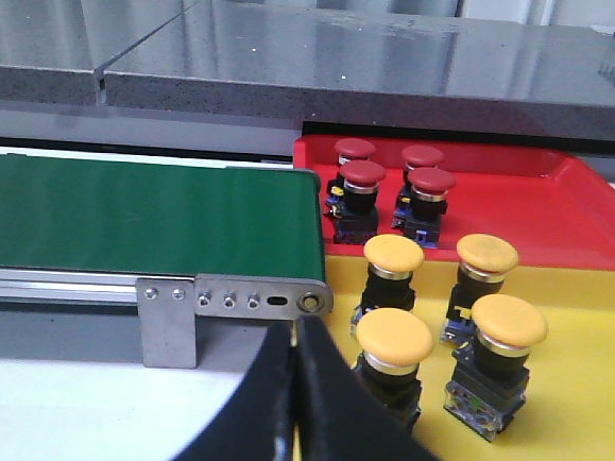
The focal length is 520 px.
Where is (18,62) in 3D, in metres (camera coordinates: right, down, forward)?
(-0.315, -0.183, 0.562)

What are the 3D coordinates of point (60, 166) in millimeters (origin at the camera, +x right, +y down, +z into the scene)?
(-196, -51, 410)

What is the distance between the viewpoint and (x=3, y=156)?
41.8cm

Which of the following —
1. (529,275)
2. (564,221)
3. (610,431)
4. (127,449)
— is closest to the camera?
(127,449)

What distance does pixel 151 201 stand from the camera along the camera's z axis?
373 mm

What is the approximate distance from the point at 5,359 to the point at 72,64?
14.33 inches

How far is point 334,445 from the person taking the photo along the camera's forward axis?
6.9 centimetres

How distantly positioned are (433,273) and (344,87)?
25.9cm

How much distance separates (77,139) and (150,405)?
1.333 feet

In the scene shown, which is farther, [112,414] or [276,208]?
[276,208]

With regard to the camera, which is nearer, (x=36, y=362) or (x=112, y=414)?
(x=112, y=414)

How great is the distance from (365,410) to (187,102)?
1.774 feet

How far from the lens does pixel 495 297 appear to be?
0.295 metres

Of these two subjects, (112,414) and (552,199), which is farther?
(552,199)

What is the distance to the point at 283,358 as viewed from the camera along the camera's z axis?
94mm

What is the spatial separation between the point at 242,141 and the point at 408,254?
0.335 metres

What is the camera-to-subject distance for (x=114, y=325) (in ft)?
1.188

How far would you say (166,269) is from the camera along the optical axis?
1.001 feet

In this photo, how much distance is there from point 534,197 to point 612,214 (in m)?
0.080

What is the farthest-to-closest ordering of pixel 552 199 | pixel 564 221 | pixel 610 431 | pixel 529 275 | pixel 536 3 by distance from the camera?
pixel 536 3, pixel 552 199, pixel 564 221, pixel 529 275, pixel 610 431

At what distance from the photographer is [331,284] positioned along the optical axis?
406mm

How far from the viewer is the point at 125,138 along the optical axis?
1.994 feet

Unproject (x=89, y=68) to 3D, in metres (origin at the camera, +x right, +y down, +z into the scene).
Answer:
(-0.236, -0.176, 0.561)
